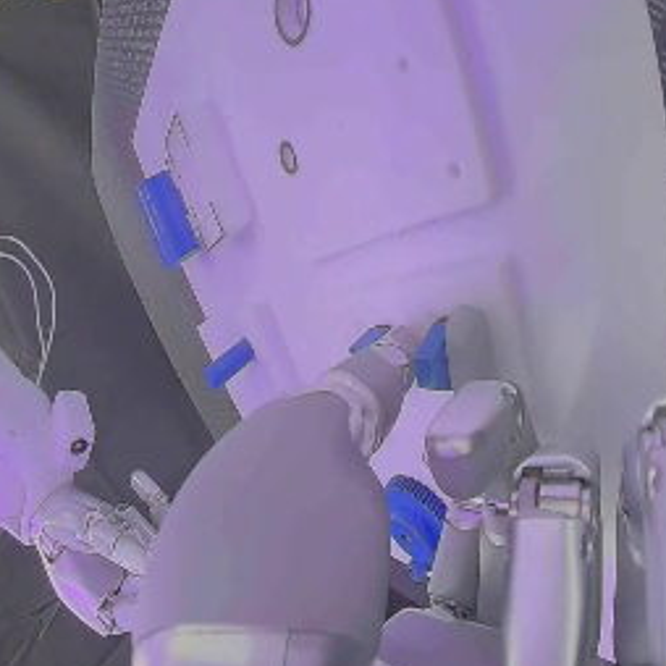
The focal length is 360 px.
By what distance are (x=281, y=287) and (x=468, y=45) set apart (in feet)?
0.509

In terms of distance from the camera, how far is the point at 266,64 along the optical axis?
0.145 meters

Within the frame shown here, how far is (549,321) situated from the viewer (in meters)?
0.100

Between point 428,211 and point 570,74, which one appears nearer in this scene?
point 570,74

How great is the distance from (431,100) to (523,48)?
0.095ft

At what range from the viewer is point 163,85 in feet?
0.790

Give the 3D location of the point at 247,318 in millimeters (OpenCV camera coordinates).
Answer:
(-62, -9, 262)

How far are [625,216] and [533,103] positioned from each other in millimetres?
35

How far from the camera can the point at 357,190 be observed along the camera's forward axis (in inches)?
5.23

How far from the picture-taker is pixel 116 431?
103.2 centimetres

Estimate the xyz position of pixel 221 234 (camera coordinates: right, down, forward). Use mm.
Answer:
(-66, -47, 207)

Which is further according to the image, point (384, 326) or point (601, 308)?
point (384, 326)

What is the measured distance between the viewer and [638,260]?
73 mm

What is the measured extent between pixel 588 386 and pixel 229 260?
0.792 ft

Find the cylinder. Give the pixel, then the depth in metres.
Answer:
(171, 216), 0.272 metres

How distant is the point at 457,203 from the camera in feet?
0.338

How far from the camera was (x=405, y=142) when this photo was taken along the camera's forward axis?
0.109m

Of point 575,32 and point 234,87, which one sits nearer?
point 575,32
